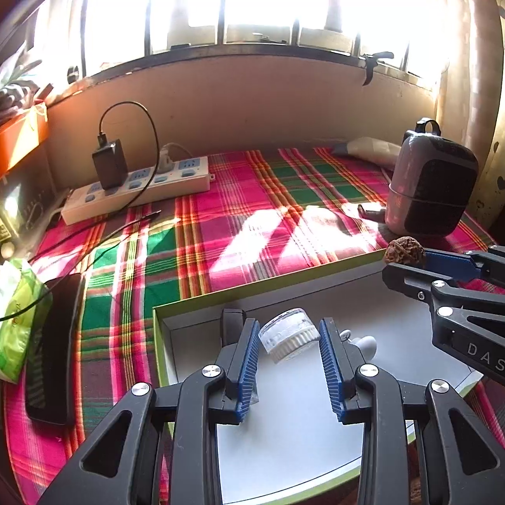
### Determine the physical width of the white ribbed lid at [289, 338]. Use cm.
My estimate is 2.5 centimetres.

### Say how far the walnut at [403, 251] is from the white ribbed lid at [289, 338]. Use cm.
I'd say 9.9 centimetres.

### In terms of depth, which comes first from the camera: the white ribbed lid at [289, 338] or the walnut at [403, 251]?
The white ribbed lid is closer.

